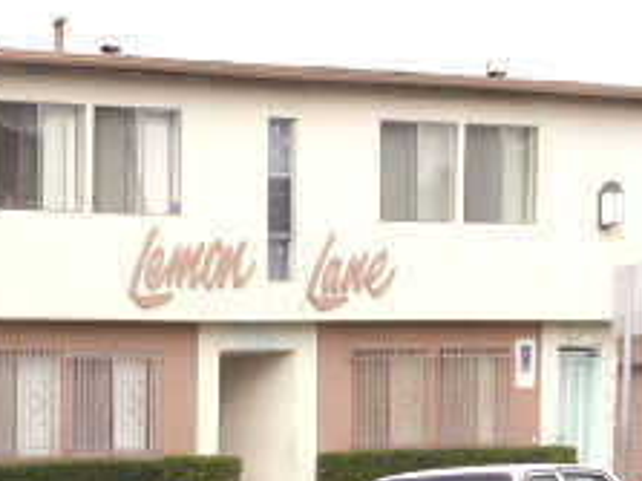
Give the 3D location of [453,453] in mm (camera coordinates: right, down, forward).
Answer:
(1582, 2554, 26514)

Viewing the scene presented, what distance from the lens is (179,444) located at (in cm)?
2492

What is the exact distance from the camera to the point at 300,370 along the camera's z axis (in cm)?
2580

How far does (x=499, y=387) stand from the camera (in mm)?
27427

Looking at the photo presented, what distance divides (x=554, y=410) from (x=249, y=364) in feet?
13.3

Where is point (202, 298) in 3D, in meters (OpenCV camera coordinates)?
(-1.34, 0.65, 24.91)

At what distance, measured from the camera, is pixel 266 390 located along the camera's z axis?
85.7 ft

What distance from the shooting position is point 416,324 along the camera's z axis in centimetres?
2668

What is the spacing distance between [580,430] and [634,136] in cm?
378

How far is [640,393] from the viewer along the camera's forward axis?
93.1 ft

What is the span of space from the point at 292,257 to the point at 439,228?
81.0 inches

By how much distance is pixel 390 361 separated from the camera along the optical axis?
2659cm

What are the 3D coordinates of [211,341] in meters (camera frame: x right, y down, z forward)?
(-1.26, 1.16, 25.22)

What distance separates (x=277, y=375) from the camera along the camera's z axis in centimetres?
2597

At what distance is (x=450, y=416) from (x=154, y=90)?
5.67 meters

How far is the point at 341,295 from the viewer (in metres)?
25.9

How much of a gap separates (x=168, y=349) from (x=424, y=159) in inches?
161

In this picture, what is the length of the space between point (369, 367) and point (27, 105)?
5.46 m
